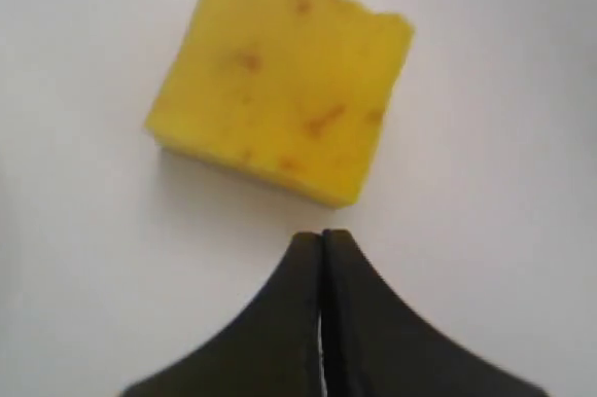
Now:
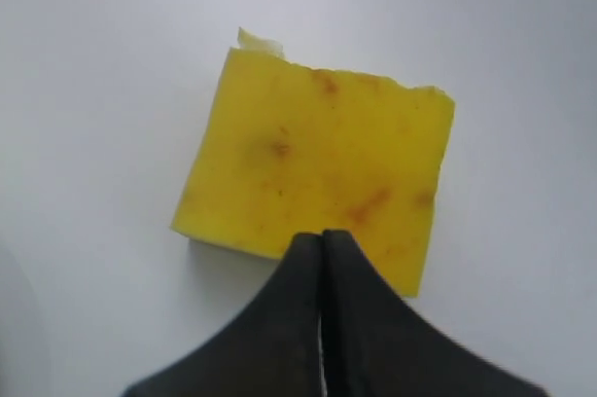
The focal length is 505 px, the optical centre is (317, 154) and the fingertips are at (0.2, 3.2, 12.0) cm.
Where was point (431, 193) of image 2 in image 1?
[382, 112]
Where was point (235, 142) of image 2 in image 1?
[209, 53]
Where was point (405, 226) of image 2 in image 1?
[354, 140]
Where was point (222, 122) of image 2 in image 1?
[199, 34]
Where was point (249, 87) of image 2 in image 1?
[227, 2]
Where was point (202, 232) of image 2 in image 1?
[173, 133]
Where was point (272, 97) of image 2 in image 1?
[248, 12]
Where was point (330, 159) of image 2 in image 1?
[295, 75]
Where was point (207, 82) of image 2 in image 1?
[181, 0]
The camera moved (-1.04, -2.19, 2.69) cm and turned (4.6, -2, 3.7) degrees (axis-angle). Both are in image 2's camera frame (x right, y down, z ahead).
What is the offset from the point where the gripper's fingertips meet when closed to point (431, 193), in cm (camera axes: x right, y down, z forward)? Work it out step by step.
In image 1: (382, 112)
Lens distortion: small
Without the rotation = (382, 112) rotated by (-4.6, 2, -3.7) degrees = (398, 148)
Shift in y = 148 - 193 = -45 px
Pixels from centre = 148 - 154 = -6 px
Depth = (focal length * move down - pixels from centre * move ahead) / shift = (505 * (-2.19) - (-6) * 2.69) / (-45) = (-1105.95 - (-16.14)) / (-45) = -1089.81 / (-45) = 24.2 cm
Right of the camera = (x - centre x) * depth / focal length = (431 - 317) * 24.2 / 505 = 5.5 cm
Down from the camera = (y - centre y) * depth / focal length = (193 - 154) * 24.2 / 505 = 1.9 cm
From the fingertips = (right, down, depth) - fingertips = (5.5, 1.9, 24.2) - (0.2, 3.2, 12.0) = (5.3, -1.3, 12.2) cm
Between the fingers? no
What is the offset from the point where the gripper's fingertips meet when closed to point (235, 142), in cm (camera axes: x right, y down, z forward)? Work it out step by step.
In image 1: (209, 53)
Lens distortion: small
Without the rotation = (209, 53) rotated by (-4.6, 2, -3.7) degrees = (224, 102)
Shift in y = 102 - 142 = -40 px
Pixels from centre = 102 - 154 = -52 px
Depth = (focal length * move down - pixels from centre * move ahead) / shift = (505 * (-2.19) - (-52) * 2.69) / (-40) = (-1105.95 - (-139.88)) / (-40) = -966.07 / (-40) = 24.2 cm
Right of the camera = (x - centre x) * depth / focal length = (235 - 317) * 24.2 / 505 = -3.9 cm
Down from the camera = (y - centre y) * depth / focal length = (142 - 154) * 24.2 / 505 = -0.6 cm
From the fingertips = (right, down, depth) - fingertips = (-3.9, -0.6, 24.2) - (0.2, 3.2, 12.0) = (-4.1, -3.8, 12.2) cm
Between the fingers? no
